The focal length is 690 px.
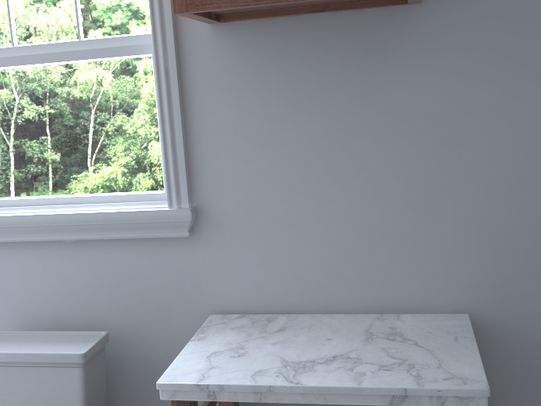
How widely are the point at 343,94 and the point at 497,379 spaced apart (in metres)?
1.01

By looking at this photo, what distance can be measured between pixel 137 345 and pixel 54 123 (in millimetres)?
12484

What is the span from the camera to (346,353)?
1902mm

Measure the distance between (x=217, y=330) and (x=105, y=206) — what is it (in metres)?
0.59

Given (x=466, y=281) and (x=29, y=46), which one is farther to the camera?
(x=29, y=46)

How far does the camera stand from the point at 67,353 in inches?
84.2

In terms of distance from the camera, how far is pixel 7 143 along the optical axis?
13.9 meters

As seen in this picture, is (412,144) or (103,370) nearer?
(412,144)

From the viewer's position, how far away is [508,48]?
201cm

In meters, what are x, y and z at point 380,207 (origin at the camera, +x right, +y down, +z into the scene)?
(0.34, 0.01, 2.16)

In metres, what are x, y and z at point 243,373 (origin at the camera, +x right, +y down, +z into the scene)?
(-0.07, 0.45, 1.81)

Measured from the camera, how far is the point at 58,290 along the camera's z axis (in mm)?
2416

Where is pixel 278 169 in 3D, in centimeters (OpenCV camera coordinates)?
(3, -11, 219)

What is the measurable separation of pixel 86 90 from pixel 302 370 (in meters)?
13.2

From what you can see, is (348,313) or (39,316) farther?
(39,316)

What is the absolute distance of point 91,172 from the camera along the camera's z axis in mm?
14143

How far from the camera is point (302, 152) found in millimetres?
2172

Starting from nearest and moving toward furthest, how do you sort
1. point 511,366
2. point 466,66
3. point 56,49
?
point 466,66
point 511,366
point 56,49

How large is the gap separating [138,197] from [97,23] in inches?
509

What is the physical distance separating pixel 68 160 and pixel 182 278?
40.7 feet

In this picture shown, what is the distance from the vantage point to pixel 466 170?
2.09m

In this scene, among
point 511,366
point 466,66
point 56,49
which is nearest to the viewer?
point 466,66

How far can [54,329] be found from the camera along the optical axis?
2446 mm
